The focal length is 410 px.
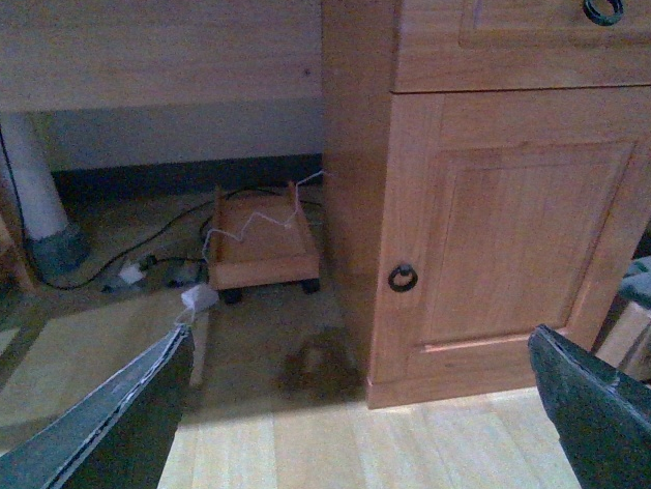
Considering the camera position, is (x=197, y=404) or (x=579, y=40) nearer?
(x=579, y=40)

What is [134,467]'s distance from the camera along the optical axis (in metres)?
0.075

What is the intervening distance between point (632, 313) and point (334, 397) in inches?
20.59

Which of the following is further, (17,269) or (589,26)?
(17,269)

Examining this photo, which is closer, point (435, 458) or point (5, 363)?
point (435, 458)

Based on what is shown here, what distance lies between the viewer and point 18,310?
3.223ft

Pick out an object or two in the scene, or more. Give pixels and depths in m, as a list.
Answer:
- cabinet door (510, 233): 0.560 m

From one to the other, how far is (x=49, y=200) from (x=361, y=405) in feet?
3.107

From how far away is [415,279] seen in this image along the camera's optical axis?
0.567 meters

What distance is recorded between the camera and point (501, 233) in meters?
0.557

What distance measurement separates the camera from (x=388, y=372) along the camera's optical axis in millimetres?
658

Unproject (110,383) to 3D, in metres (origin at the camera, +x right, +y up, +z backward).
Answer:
(-0.041, -0.026, -0.077)

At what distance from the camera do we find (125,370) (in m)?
0.081

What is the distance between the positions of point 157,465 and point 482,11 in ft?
1.535

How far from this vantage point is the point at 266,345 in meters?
0.865

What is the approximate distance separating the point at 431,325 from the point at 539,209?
223 millimetres

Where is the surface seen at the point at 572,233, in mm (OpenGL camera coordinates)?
(348, 15, -576)

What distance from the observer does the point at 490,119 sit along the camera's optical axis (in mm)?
464
